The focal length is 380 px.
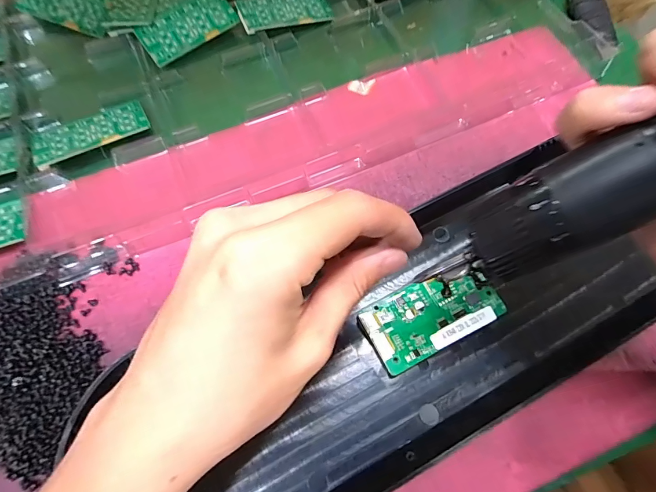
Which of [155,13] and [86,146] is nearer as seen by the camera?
[86,146]

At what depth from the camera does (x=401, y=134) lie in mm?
339

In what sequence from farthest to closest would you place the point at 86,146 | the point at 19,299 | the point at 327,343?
the point at 86,146 → the point at 19,299 → the point at 327,343

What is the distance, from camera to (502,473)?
0.810 feet

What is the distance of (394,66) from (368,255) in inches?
10.73

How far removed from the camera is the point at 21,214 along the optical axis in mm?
300

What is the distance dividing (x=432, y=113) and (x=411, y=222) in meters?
0.227

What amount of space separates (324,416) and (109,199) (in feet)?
0.794

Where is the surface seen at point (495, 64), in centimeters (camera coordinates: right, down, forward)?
(16.1, -17.5, 36.8)

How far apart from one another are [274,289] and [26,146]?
330 mm

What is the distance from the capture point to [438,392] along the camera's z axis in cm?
25.9

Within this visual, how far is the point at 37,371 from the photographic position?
0.255 metres

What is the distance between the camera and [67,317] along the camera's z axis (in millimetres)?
276

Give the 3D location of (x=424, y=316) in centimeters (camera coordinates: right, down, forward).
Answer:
(6.7, 4.8, 26.9)

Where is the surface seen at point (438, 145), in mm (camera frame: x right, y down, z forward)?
(97, -88, 335)

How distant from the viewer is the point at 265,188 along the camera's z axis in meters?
0.316

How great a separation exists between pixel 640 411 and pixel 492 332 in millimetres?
103

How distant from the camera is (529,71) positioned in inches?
14.32

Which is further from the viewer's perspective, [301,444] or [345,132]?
[345,132]

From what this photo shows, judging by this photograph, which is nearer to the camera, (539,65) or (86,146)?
(86,146)

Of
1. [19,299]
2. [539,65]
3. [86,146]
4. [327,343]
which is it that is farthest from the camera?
[539,65]

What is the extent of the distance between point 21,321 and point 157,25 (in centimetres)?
29.1

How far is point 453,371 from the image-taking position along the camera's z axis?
26.4 cm
